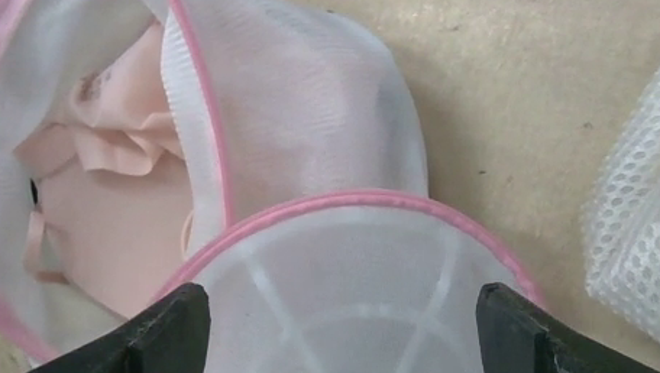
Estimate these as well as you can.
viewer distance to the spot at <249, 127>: 0.202 m
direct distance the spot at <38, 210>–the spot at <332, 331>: 0.141 m
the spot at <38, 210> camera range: 0.261 m
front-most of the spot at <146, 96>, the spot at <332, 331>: the spot at <332, 331>
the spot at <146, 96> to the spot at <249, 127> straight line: 0.058 m
